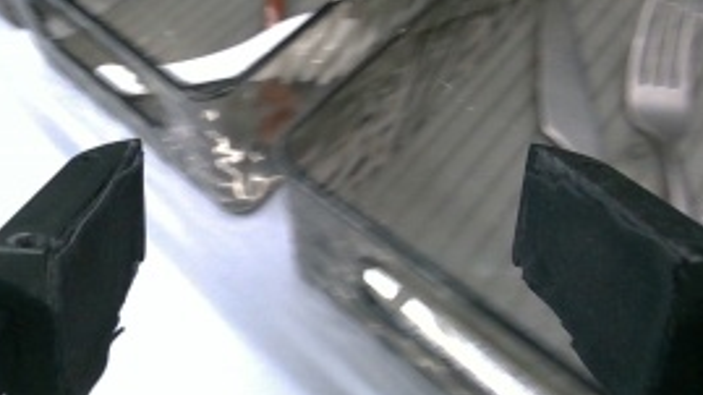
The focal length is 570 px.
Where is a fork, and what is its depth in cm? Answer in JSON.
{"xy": [659, 53], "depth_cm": 25.7}
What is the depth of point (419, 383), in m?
0.18
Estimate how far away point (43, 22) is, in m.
0.24
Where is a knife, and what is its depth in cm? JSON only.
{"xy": [568, 121], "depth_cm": 23.8}
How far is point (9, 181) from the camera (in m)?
0.25
